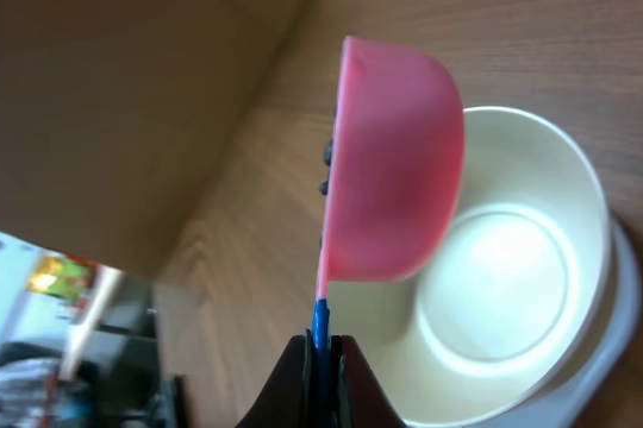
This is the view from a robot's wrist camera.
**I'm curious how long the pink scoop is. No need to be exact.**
about 61 mm

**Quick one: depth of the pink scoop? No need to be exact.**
about 91 mm

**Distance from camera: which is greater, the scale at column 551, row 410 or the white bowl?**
the white bowl

